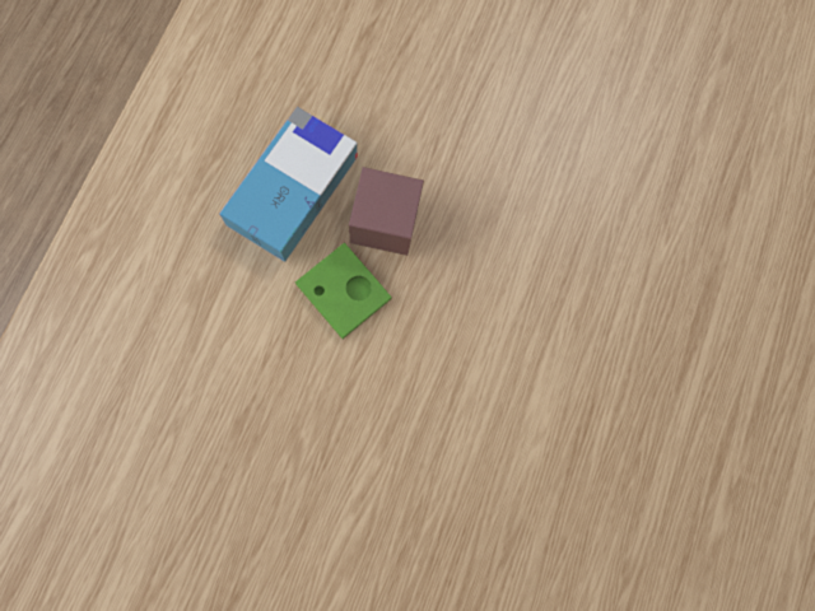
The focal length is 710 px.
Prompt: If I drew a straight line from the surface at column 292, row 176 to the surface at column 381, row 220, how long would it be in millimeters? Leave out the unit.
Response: 88

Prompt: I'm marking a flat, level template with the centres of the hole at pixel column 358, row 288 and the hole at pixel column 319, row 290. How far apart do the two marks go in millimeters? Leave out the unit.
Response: 33

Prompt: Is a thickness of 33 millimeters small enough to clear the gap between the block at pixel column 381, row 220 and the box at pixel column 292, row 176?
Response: Nope.

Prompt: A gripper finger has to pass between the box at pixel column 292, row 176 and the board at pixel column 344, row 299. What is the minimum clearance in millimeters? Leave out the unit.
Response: 20

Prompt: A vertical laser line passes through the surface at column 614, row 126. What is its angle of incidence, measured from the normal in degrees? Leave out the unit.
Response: 0

